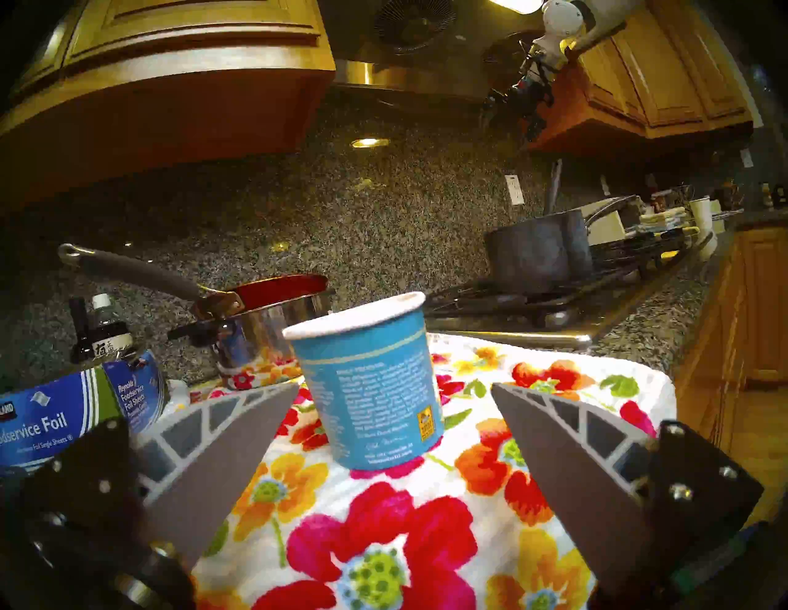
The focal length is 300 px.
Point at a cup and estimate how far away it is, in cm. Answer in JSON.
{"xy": [371, 384], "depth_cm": 14.5}
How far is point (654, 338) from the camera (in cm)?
21.9
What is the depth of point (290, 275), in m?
0.39
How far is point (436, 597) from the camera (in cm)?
8.1
